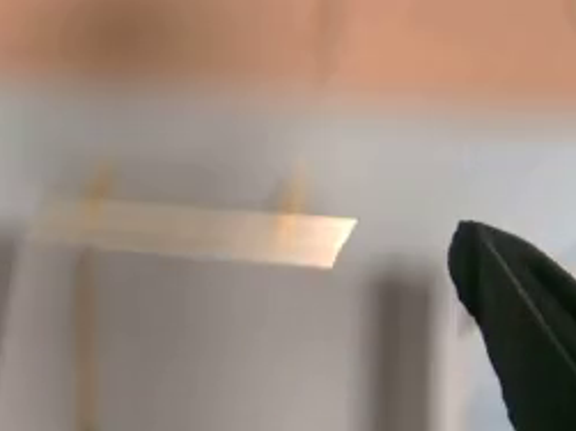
**what is distance of the spot at pixel (251, 28) to the camera
Reply in plain English.**
0.260 m.

**From the camera, how far is the spot at pixel (212, 51)? Reply in plain English.**
I'd estimate 0.255 m.

**farther from camera: the spot at pixel (170, 319) or the spot at pixel (308, 37)? Reply in plain English.**
The spot at pixel (170, 319), it's more distant.

